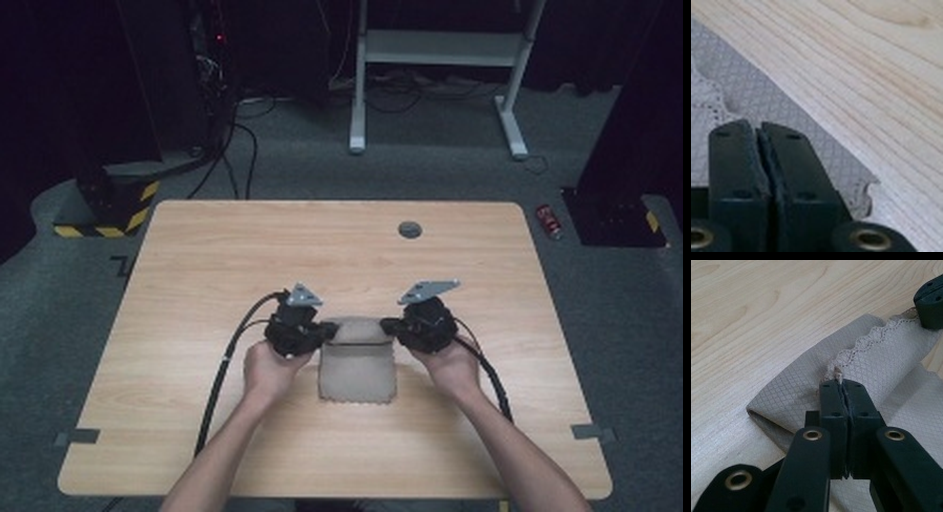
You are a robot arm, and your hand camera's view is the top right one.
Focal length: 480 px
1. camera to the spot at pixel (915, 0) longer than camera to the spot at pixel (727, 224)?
Yep
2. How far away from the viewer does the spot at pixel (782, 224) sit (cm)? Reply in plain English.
Measured from the camera, the spot at pixel (782, 224) is 7.5 cm away.
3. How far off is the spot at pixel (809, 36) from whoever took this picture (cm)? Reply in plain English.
Measured from the camera, the spot at pixel (809, 36) is 19.5 cm away.
